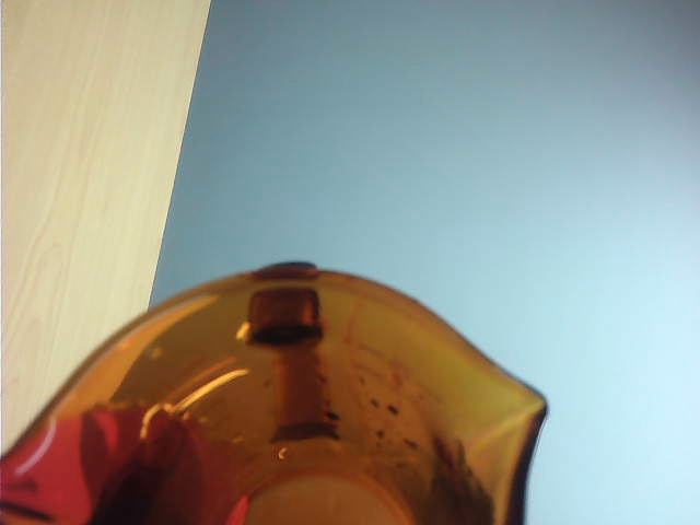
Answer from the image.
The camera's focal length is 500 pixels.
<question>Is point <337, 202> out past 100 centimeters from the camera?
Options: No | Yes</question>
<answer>No</answer>
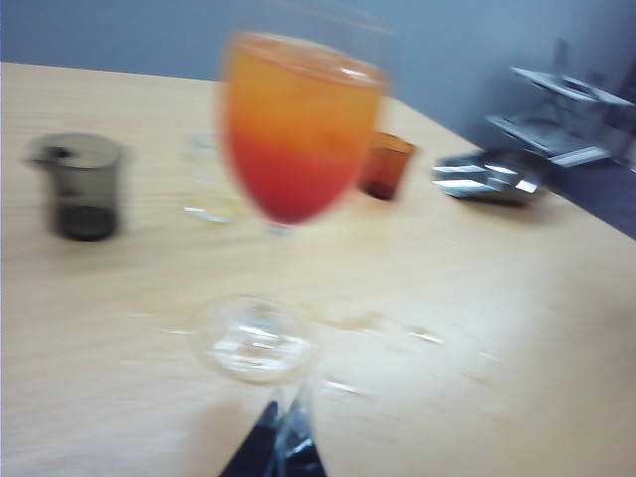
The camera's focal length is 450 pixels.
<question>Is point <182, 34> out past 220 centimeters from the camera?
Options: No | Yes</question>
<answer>No</answer>
